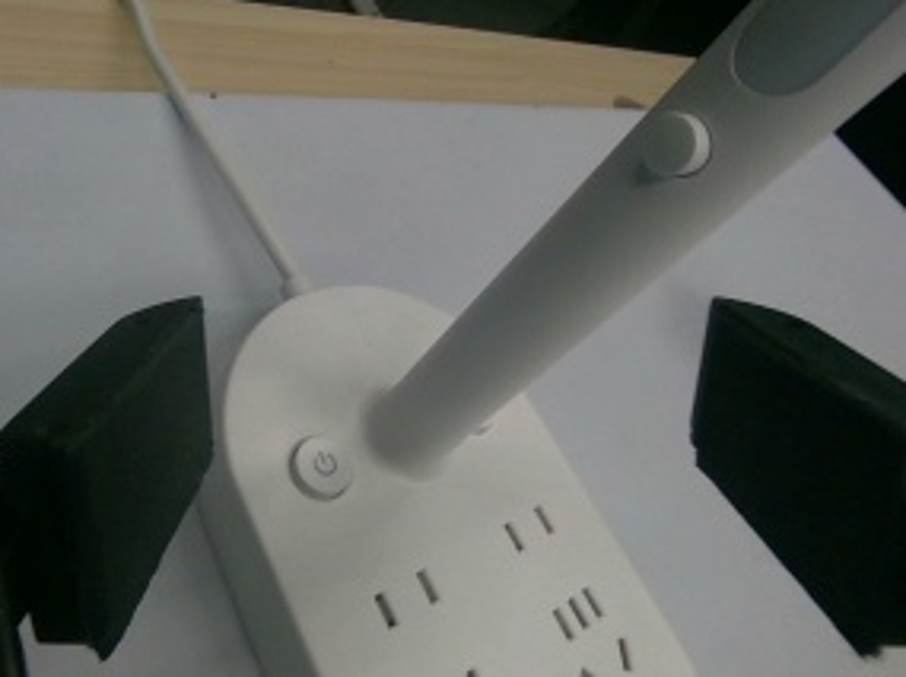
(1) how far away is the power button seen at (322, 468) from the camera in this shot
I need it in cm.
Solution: 16.8 cm
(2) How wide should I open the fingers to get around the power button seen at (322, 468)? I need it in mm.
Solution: 14 mm
